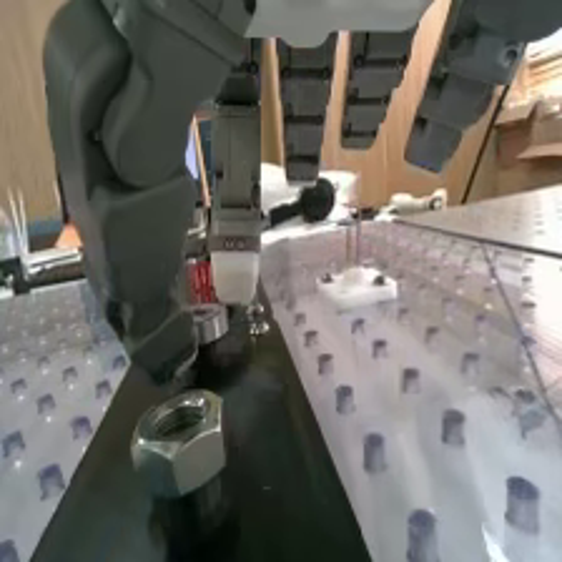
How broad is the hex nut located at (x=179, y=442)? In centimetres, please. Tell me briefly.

Around 1.9 centimetres, I'd say.

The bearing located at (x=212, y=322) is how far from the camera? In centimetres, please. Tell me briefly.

The camera is 13.2 centimetres from the bearing located at (x=212, y=322).

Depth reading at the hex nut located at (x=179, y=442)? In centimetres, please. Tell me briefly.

About 6.7 centimetres.

